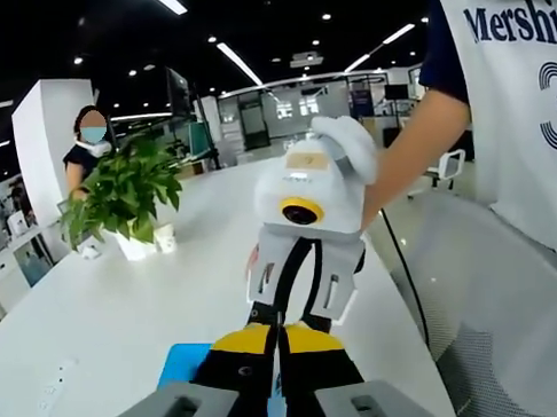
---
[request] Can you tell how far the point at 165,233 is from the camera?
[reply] 61.3 cm
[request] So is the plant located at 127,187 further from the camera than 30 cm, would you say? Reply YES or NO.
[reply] YES
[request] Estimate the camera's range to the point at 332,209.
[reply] 14.6 cm
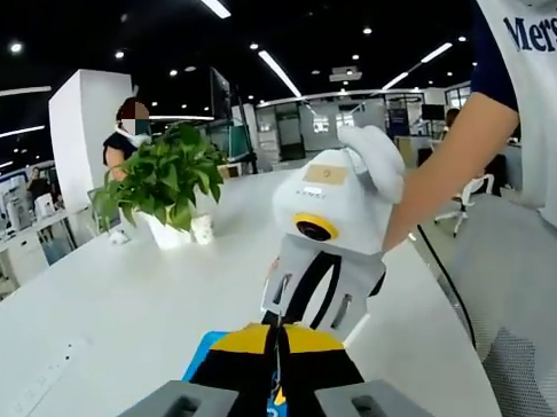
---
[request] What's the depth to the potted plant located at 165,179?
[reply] 50.4 cm
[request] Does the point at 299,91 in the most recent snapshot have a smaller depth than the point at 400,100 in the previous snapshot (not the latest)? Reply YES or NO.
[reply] NO
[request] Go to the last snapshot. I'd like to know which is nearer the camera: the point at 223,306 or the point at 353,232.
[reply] the point at 353,232
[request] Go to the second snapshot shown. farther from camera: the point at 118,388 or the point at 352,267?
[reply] the point at 118,388
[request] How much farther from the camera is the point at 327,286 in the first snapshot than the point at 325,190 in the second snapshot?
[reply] 3.9 cm
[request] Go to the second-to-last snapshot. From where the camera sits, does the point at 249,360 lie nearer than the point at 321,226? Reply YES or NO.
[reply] YES
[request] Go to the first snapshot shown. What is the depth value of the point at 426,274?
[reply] 30.5 cm
